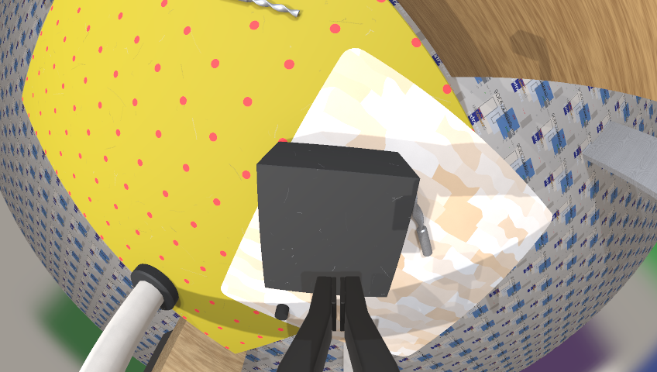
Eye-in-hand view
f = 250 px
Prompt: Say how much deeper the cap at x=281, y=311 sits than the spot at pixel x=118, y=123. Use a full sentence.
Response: Along the viewing axis, the cap at x=281, y=311 lies beyond the spot at pixel x=118, y=123 by 80 millimetres.

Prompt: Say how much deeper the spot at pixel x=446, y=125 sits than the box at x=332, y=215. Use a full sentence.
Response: Along the viewing axis, the spot at pixel x=446, y=125 lies beyond the box at x=332, y=215 by 39 millimetres.

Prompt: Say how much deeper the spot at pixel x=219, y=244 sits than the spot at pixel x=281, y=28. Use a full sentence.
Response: Along the viewing axis, the spot at pixel x=219, y=244 lies beyond the spot at pixel x=281, y=28 by 92 millimetres.

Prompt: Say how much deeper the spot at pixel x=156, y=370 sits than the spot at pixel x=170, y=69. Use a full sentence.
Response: Along the viewing axis, the spot at pixel x=156, y=370 lies beyond the spot at pixel x=170, y=69 by 554 millimetres.

